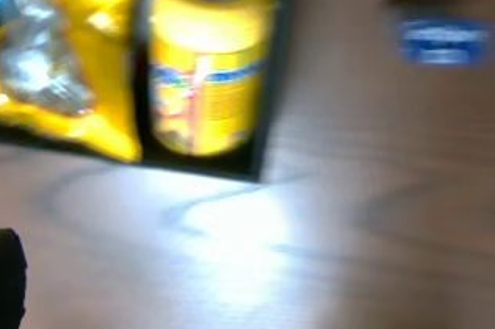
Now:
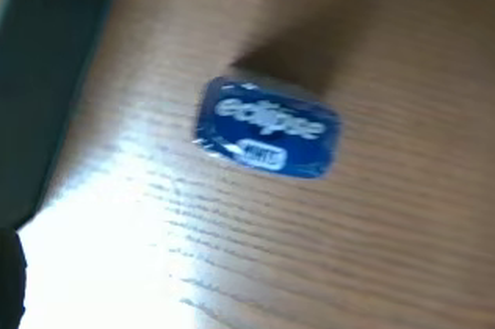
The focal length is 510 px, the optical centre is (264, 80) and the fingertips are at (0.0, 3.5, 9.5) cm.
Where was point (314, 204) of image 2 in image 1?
[473, 79]
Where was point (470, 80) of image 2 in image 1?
out of view
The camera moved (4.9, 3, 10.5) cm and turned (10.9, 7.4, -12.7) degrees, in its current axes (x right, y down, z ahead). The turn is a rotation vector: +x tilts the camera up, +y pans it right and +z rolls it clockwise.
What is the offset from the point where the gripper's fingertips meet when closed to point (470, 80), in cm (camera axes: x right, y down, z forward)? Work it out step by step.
In image 1: out of view, so can't triangulate
Depth: about 21.8 cm
Right of the camera = (x - centre x) * depth / focal length = (470 - 264) * 21.8 / 510 = 8.8 cm
Down from the camera = (y - centre y) * depth / focal length = (80 - 80) * 21.8 / 510 = 0.0 cm
Offset = (right, down, depth) - fingertips = (8.8, 0.0, 21.8) - (0.0, 3.5, 9.5) = (8.8, -3.5, 12.3) cm
Between the fingers? no
